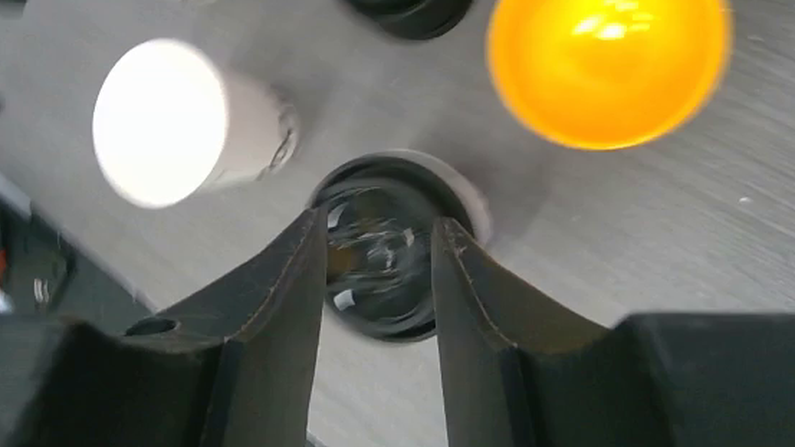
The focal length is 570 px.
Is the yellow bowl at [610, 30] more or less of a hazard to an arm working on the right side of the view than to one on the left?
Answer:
more
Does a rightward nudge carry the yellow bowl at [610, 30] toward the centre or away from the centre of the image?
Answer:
away from the centre
